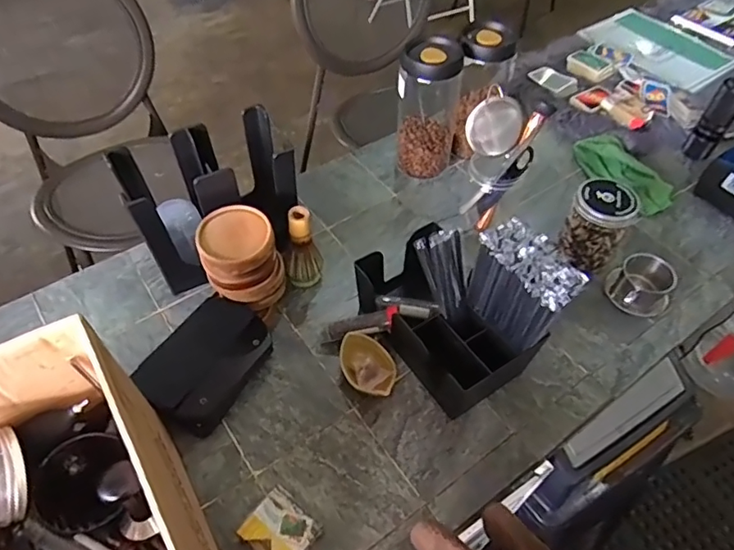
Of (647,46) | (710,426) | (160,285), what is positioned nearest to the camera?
(160,285)

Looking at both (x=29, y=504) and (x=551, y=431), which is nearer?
(x=29, y=504)

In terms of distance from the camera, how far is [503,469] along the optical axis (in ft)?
2.151

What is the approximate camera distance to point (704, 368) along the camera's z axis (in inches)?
70.27

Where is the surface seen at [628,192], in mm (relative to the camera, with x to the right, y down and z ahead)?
(395, -125, 783)

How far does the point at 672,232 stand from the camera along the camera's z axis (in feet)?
2.988

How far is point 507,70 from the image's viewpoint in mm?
964

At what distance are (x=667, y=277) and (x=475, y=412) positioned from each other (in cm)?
37.5

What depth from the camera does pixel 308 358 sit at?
0.742 metres

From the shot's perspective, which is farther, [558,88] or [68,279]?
[558,88]

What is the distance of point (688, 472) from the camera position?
63.70 inches

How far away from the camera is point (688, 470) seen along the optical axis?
1.618 metres

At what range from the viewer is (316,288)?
2.711 feet

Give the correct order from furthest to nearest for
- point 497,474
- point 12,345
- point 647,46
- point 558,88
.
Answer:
point 647,46
point 558,88
point 497,474
point 12,345

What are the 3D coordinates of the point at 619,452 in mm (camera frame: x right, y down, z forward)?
(503, 355, 1032)

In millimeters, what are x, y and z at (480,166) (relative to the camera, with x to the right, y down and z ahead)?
(192, -183, 874)

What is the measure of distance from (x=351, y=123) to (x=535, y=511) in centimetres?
107.1

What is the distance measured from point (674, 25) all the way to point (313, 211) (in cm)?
112.4

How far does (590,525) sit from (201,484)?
1141mm

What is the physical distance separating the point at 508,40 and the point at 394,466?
72.8 cm

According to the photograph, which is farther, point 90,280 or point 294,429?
point 90,280

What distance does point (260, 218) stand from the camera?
696 millimetres

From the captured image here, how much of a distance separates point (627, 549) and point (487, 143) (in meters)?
1.320
